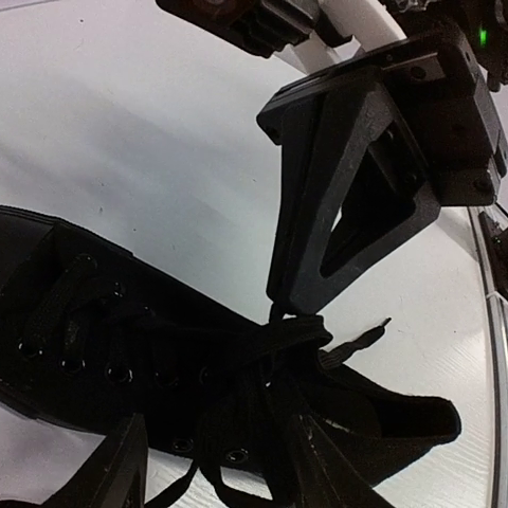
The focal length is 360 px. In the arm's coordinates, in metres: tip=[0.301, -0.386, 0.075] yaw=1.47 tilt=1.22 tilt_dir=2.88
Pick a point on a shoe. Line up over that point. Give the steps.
Shoe: pixel (68, 328)
Spot straight below the gripper: (194, 444)
Error right in the picture ~ -0.048 m
Error up in the picture ~ 0.032 m
Picture right, in the arm's axes = (cos(yaw), sin(yaw)) = (cos(1.47), sin(1.47)) = (0.101, 0.995)
Picture up, in the arm's axes = (-sin(yaw), cos(yaw)) = (-0.995, 0.101)
Move = error right * picture right + error up * picture up = -0.048 * (0.101, 0.995) + 0.032 * (-0.995, 0.101) = (-0.037, -0.045) m
Goal = tip + move = (0.301, -0.386) + (-0.037, -0.045) = (0.264, -0.431) m
Distance to move = sqrt((-0.037)**2 + (-0.045)**2) = 0.058 m
Lined up to begin with (within 0.02 m)? 0.058 >= 0.02, so no
